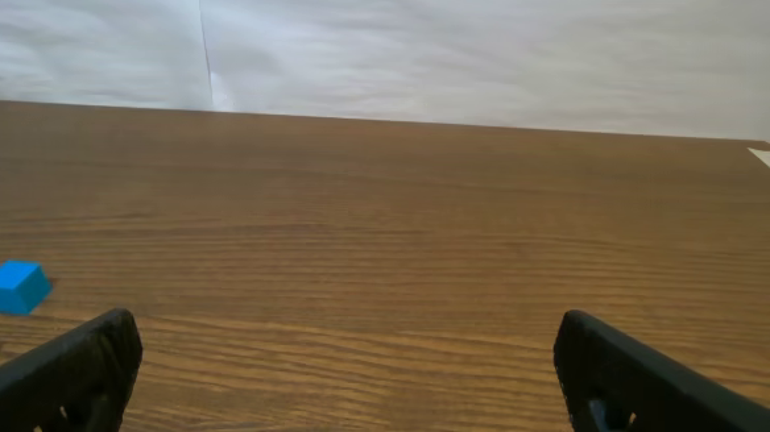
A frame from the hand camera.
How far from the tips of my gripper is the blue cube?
Measured at the fingertips, my distance to the blue cube is 31.2 centimetres.

